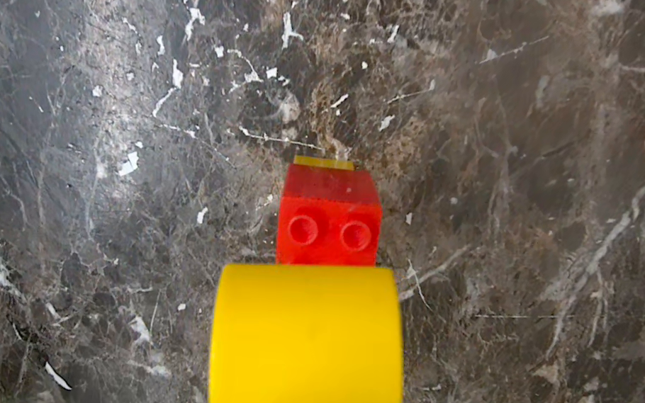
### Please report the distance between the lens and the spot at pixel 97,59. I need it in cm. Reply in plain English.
The distance between the lens and the spot at pixel 97,59 is 24.3 centimetres.

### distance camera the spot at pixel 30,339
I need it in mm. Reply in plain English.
The spot at pixel 30,339 sits 294 millimetres from the camera.

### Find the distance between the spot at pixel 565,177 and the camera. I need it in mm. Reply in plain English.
The distance between the lens and the spot at pixel 565,177 is 264 millimetres.

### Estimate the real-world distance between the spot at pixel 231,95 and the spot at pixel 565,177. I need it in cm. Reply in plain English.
As the crow flies, the spot at pixel 231,95 to the spot at pixel 565,177 is 18.4 centimetres.

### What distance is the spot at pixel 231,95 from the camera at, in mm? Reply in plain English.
Seen from the camera, the spot at pixel 231,95 lies at a depth of 249 millimetres.

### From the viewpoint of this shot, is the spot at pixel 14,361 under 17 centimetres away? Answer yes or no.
No

